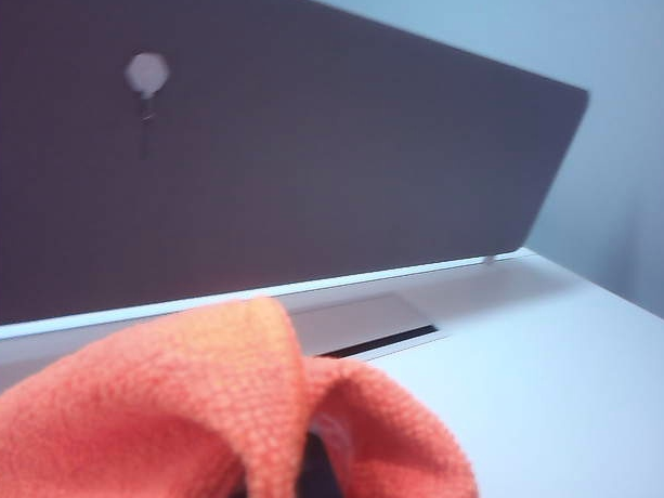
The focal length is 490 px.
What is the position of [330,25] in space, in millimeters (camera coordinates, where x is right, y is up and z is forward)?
(-1, 225, 496)

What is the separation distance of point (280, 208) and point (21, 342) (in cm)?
28.3

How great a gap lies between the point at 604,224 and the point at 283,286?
85.1cm

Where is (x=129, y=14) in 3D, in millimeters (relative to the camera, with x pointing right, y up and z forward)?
(-156, 181, 385)

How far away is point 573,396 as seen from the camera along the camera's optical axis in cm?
59.7

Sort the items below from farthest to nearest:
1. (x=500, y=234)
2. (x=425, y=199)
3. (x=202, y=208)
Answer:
(x=500, y=234) → (x=425, y=199) → (x=202, y=208)

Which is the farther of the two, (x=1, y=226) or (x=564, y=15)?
(x=564, y=15)

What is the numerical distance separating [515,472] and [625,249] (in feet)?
2.814

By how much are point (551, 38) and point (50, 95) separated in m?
1.123

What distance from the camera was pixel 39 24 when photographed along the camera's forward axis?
1.159 ft

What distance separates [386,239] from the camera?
722mm

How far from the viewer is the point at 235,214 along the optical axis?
0.533m

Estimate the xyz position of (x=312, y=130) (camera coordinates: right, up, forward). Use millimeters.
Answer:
(-21, 131, 543)

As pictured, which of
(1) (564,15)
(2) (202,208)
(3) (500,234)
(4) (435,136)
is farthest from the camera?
(1) (564,15)

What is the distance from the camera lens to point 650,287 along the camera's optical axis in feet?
3.582

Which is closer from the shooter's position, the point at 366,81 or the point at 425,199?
the point at 366,81

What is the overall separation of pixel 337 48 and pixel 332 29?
0.065ft

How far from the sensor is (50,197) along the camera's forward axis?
0.411 metres

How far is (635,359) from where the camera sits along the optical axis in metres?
0.726

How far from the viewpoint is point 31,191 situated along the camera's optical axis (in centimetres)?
40.1

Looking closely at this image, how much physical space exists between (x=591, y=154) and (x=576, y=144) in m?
0.041

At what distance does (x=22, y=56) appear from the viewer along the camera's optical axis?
355 millimetres

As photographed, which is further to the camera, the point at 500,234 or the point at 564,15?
the point at 564,15
